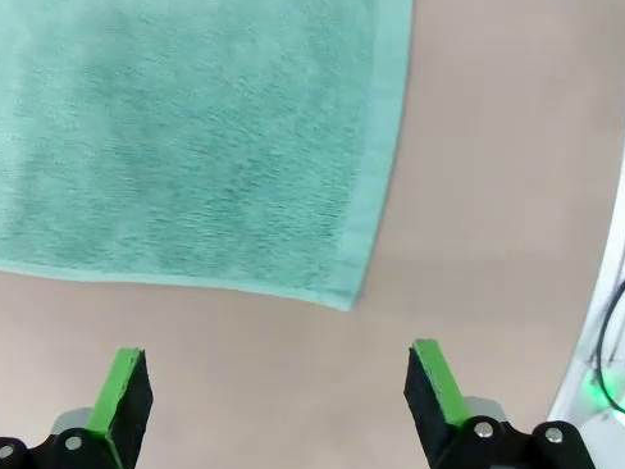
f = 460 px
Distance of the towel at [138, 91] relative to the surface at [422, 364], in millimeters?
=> They're about 184 millimeters apart.
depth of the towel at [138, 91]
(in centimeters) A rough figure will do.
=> I'd say 22 centimeters.
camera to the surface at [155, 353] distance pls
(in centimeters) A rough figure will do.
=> Approximately 25 centimeters.
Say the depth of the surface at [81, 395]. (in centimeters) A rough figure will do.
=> Looks like 26 centimeters.
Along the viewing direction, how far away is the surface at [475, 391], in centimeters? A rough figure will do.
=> Around 26 centimeters.
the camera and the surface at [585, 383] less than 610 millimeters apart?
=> yes
